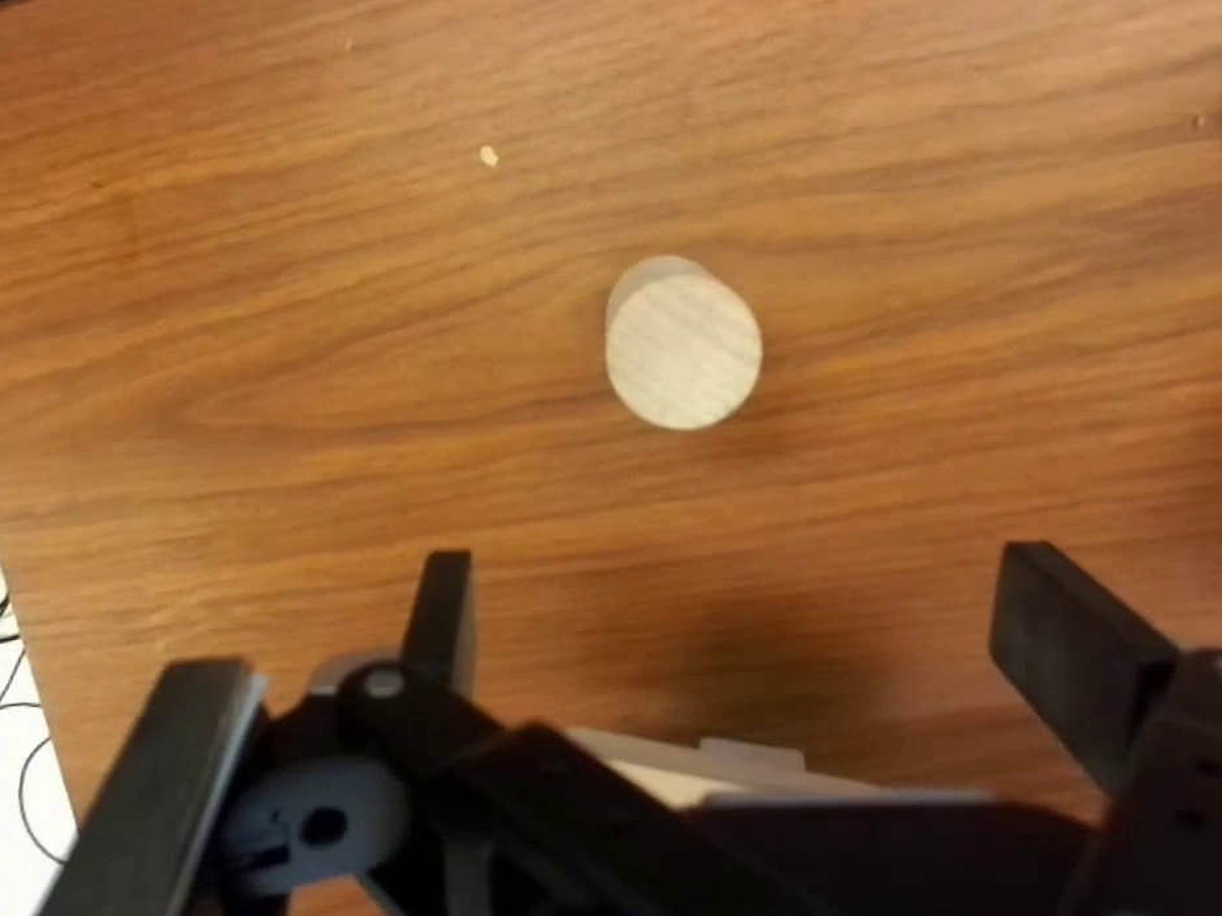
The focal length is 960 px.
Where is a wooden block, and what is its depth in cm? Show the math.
Position in the image: (683, 337)
Edges: (606, 343), (761, 343)
Apparent span = 761 - 606 = 155 px
Physical span: about 3.1 cm
Distance from the camera = focal length * physical span / apparent span = 960 * 3.1 / 155 = 19.2 cm
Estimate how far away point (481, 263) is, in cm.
26.0
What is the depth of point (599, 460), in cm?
26.3
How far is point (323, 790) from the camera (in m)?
0.112
